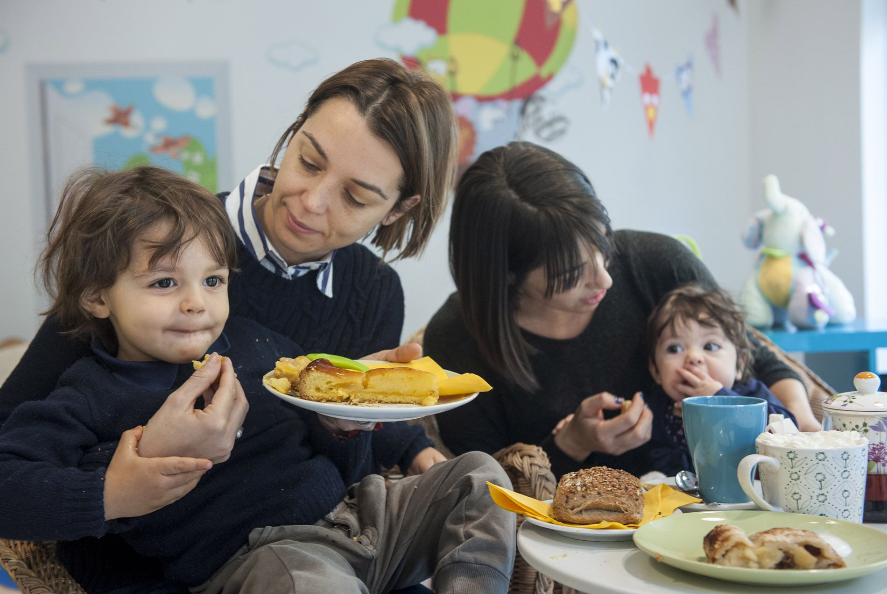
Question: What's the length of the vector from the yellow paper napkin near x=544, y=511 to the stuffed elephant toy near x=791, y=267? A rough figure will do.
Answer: Somewhere around 1.5 m.

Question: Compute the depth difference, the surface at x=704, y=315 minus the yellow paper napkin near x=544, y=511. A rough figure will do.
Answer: The surface at x=704, y=315 sits 0.5 m further back.

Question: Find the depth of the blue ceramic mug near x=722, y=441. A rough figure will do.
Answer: Roughly 1.1 m.

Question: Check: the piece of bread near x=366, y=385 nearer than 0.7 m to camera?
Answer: No.

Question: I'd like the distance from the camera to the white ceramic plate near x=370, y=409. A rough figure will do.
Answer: Around 1.1 m.

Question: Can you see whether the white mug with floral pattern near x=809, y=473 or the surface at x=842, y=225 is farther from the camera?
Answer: The surface at x=842, y=225 lies farther out.

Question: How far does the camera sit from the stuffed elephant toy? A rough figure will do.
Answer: 2.4 m, roughly.

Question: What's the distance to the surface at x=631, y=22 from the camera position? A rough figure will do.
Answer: Close to 2.9 m.

